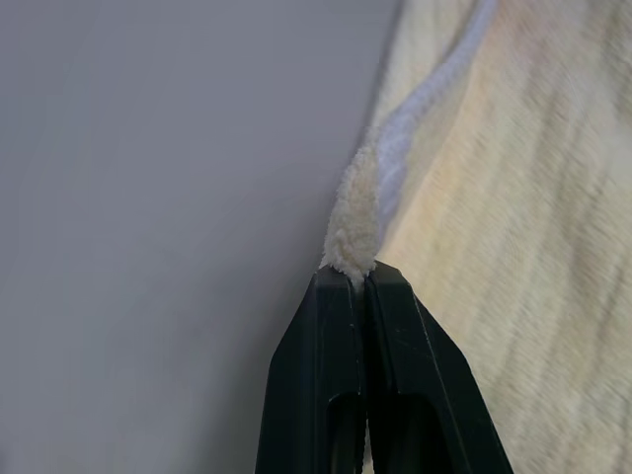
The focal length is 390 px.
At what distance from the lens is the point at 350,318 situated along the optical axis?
6.9cm

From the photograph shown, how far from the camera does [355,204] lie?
92 mm

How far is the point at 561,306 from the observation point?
0.109 metres

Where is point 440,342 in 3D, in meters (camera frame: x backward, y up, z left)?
(-0.068, -0.018, -0.022)

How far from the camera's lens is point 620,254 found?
110 millimetres

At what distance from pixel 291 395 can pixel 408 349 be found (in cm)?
2.1

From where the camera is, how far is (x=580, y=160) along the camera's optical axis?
0.126 meters

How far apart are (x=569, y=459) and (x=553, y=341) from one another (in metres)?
0.029

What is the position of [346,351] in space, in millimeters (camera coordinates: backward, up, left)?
(-64, -18, -5)

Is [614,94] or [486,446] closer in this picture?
[486,446]

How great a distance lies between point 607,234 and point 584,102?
52mm

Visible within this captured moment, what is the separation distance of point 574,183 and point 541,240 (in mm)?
23

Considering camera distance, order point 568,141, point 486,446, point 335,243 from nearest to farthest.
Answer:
point 486,446 → point 335,243 → point 568,141

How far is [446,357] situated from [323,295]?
0.079 ft

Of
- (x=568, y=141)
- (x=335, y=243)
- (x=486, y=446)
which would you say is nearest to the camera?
(x=486, y=446)

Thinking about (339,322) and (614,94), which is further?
(614,94)

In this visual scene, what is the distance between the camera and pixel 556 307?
109 millimetres

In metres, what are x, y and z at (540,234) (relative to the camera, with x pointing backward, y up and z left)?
(-0.120, 0.001, -0.070)

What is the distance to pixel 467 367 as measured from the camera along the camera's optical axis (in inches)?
2.57

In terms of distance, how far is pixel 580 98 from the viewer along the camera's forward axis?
0.444 feet

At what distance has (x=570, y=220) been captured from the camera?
11.9cm

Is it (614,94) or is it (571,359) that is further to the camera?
(614,94)

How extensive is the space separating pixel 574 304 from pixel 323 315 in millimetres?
82
